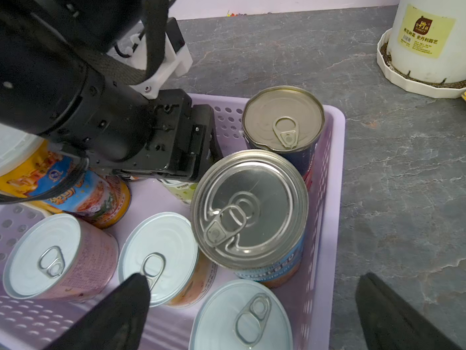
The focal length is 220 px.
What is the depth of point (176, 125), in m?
0.167
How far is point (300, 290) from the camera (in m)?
0.222
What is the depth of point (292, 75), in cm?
39.2
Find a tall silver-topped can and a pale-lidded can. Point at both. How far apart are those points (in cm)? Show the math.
Tall silver-topped can: pixel (249, 208), depth: about 16.1 cm
Pale-lidded can: pixel (240, 326), depth: about 16.6 cm
Gap in the image plane: about 8.3 cm
Depth gap = 16.6 - 16.1 = 0.5 cm
Total distance = sqrt(gap in the image plane^2 + depth gap^2) = sqrt(8.3^2 + 0.5^2) = 8.3 cm
